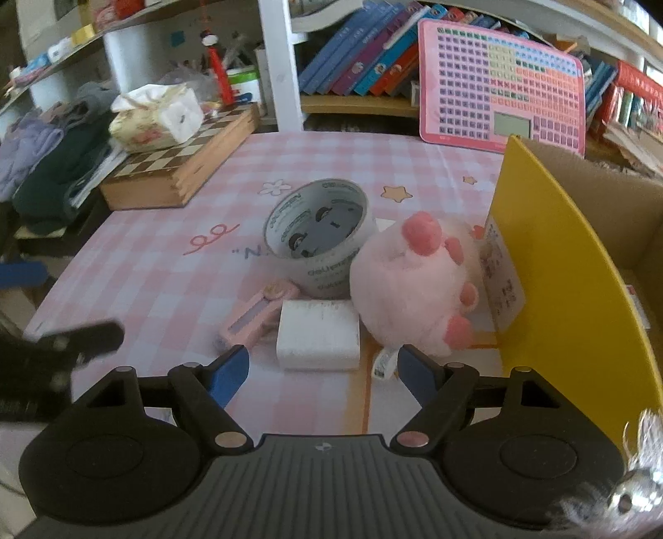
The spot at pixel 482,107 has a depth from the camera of 15 inches.
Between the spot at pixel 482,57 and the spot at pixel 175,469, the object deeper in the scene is the spot at pixel 482,57.
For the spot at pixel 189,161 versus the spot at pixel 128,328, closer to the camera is the spot at pixel 128,328.
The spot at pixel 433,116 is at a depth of 16 inches.
